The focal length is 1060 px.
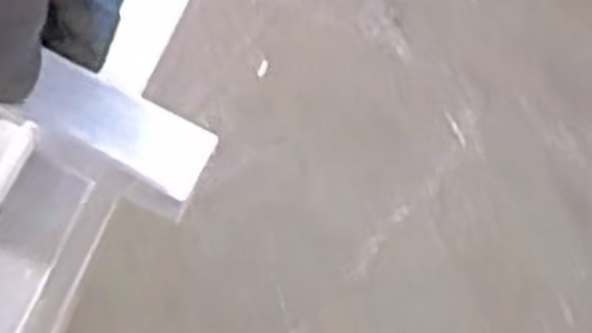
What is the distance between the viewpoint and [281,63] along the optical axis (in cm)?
113.5

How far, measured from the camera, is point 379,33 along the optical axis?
1170 mm

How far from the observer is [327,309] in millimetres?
1091

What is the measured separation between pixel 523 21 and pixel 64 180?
32.88 inches

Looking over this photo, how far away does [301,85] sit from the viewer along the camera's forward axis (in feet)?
3.714

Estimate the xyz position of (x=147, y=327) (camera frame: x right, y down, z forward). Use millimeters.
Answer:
(-153, 166, 1081)

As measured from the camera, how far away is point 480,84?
1177mm

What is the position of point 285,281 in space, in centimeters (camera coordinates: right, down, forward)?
(-1.2, 11.9, 109.8)

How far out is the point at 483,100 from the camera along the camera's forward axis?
117.4 cm

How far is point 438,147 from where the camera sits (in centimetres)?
115.2

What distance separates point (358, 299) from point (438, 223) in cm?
11.9

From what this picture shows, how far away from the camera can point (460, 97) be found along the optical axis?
1170 millimetres

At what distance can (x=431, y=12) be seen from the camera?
1.188m

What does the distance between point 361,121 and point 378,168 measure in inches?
2.07

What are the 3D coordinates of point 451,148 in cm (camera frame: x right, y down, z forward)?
(16.2, -1.9, 115.7)
